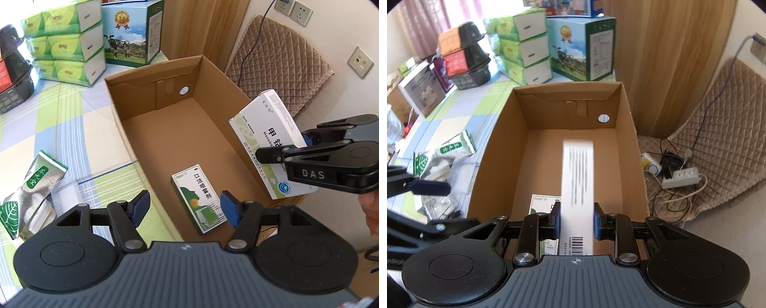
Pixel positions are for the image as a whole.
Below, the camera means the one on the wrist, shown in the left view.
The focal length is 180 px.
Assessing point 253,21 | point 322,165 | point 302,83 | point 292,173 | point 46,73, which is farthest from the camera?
point 253,21

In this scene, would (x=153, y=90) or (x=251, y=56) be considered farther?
(x=251, y=56)

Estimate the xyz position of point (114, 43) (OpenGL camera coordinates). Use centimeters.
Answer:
(-20.8, 31.2, -41.5)

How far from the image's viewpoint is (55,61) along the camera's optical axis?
348mm

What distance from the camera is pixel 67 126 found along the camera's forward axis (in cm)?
35.3

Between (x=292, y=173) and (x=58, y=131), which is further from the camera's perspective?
(x=58, y=131)

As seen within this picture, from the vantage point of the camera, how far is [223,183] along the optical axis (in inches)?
13.49

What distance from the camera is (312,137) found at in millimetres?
167

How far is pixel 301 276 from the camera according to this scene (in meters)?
0.036

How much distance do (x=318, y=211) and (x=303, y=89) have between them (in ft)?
1.961

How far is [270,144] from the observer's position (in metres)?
0.182

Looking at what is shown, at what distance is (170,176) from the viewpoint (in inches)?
13.14

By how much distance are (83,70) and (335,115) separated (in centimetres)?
85.5

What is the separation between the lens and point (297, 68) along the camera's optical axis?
515 mm

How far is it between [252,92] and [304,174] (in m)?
0.724

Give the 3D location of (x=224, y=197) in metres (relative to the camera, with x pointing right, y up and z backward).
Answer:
(0.029, -0.035, -0.129)

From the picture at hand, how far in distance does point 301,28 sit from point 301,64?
0.550 ft
